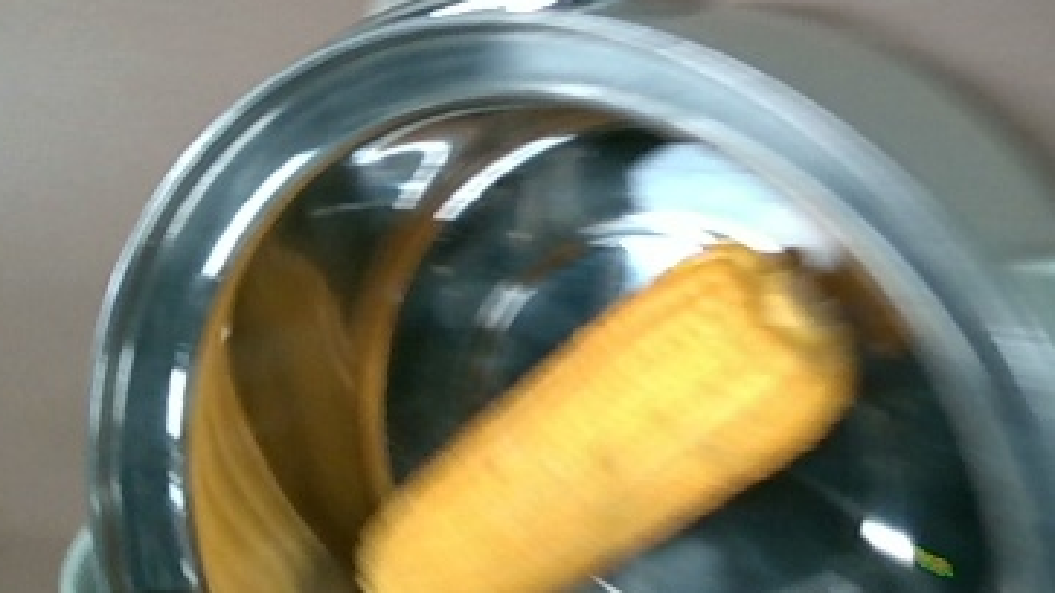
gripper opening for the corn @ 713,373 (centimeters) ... 4.9
